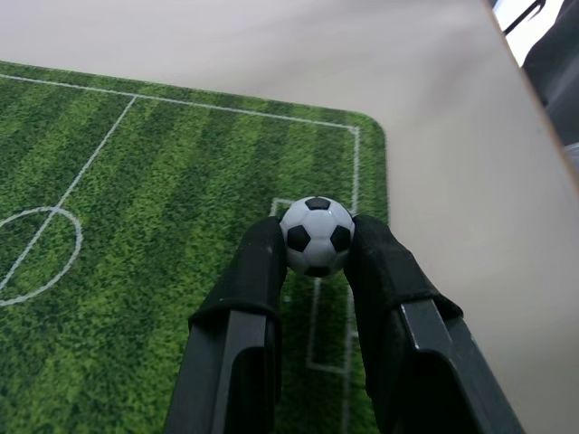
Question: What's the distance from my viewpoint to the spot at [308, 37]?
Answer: Maybe 22.2 centimeters.

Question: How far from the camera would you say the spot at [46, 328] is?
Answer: Roughly 10.4 centimeters.

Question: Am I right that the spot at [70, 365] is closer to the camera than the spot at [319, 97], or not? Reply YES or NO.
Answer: YES

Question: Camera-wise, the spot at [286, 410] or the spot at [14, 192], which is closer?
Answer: Should be the spot at [286, 410].

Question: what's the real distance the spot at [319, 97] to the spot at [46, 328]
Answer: That's roughly 15.0 centimeters.

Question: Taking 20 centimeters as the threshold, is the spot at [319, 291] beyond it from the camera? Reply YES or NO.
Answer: NO

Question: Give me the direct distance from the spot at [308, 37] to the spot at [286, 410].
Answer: Roughly 20.9 centimeters.

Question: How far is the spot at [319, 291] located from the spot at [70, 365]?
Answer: 7.4 centimeters

